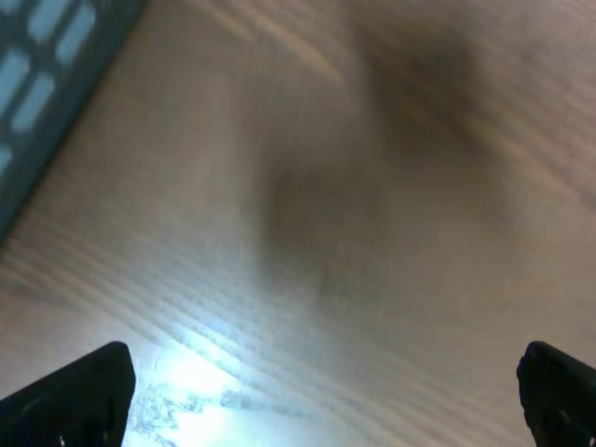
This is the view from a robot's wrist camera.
Q1. please estimate depth for pixel <267, 320>
(1) 0.231 meters
(2) 0.386 meters
(3) 0.139 meters
A1. 1

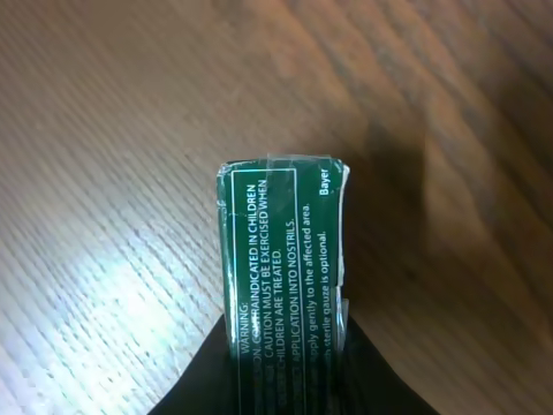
Q2. please estimate depth for the green box at <283, 254>
(1) 0.075 meters
(2) 0.133 meters
A2. 1

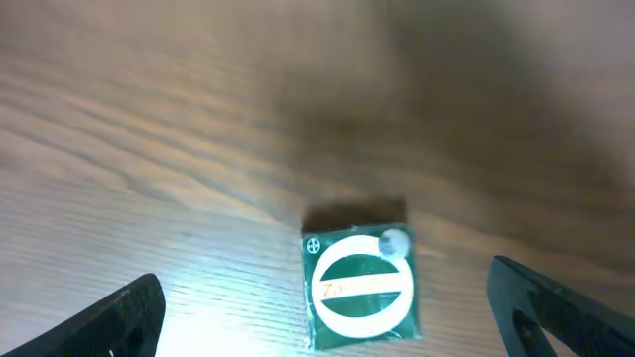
Q3. please estimate depth for pixel <200, 125>
(1) 0.093 meters
(2) 0.441 meters
(3) 0.043 meters
(4) 0.202 meters
A3. 4

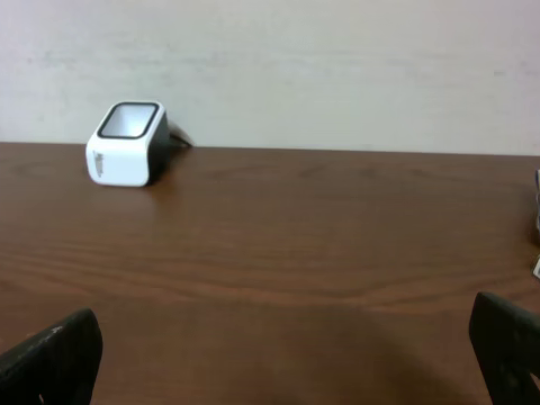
Q4. please estimate depth for pixel <322, 182>
(1) 0.749 meters
(2) 0.516 meters
A4. 2

